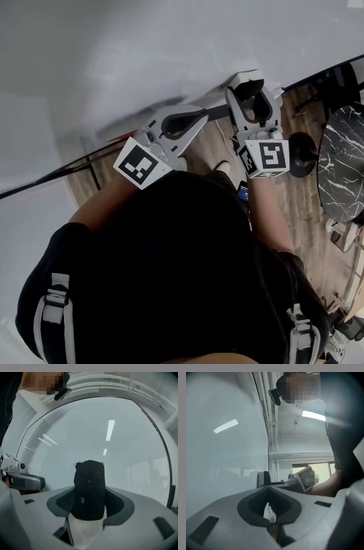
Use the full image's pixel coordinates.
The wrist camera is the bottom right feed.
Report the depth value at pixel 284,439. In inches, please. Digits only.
101.9
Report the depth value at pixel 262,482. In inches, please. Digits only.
6.6
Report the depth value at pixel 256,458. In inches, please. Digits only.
7.9
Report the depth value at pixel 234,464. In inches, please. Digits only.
3.2
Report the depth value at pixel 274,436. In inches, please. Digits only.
90.3
